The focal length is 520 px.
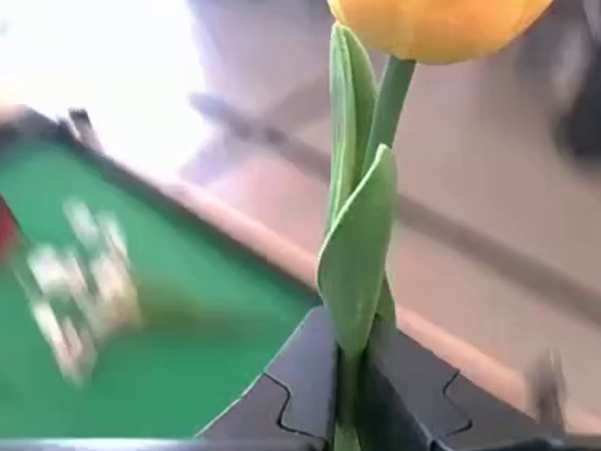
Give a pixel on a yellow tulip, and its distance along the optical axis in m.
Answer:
[441,0], 0.086 m

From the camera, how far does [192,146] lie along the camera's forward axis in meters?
2.13

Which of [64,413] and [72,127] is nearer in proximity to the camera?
[64,413]

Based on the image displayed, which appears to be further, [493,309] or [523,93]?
[523,93]

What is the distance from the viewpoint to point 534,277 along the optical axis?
1.70 metres

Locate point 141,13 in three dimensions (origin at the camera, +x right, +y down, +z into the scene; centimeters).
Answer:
(-91.7, -121.9, 303.0)

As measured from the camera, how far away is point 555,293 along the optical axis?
1.65m

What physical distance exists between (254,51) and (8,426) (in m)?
2.56

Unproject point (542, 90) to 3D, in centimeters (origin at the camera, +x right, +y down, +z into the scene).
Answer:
(119.1, -66.3, 256.0)

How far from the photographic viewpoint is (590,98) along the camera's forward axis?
204.1cm

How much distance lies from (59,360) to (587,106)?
2182mm

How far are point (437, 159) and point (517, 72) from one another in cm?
92.9

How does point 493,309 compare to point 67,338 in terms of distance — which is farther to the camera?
point 493,309

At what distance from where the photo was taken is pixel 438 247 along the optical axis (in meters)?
1.78

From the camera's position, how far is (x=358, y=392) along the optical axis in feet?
0.29

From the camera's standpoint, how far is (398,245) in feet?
5.83

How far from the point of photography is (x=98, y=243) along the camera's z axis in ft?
1.90

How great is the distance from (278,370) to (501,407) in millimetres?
30
